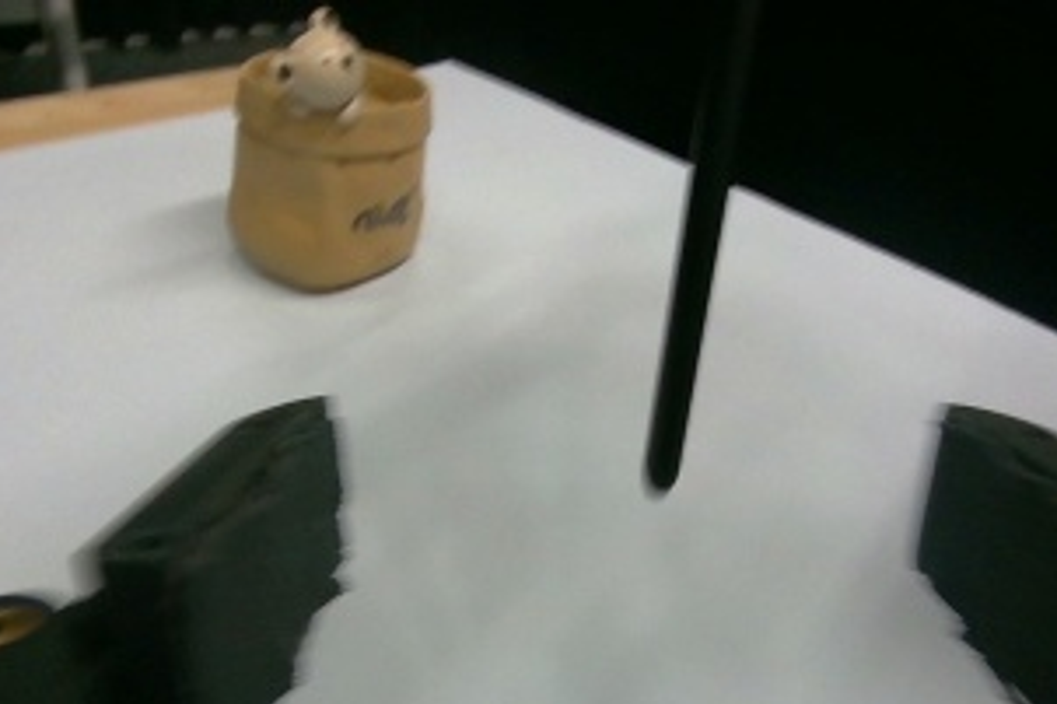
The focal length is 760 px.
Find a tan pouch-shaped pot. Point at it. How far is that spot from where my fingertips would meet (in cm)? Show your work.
Where the fingertips would meet: pixel (624, 471), depth ≈ 11.4 cm
Tan pouch-shaped pot: pixel (330, 169), depth ≈ 29.3 cm
Ahead = object depth - fingertip depth = 29.3 - 11.4 = 17.9 cm
Right of the fingertips ≈ -9.8 cm
Down from the fingertips ≈ -10.4 cm
Straight-line distance = sqrt(ahead^2 + right^2 + down^2) = sqrt(17.9^2 + (-9.8)^2 + (-10.4)^2) = 22.9 cm
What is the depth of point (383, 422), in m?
0.275
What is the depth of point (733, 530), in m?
0.271
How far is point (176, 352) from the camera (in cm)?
28.1
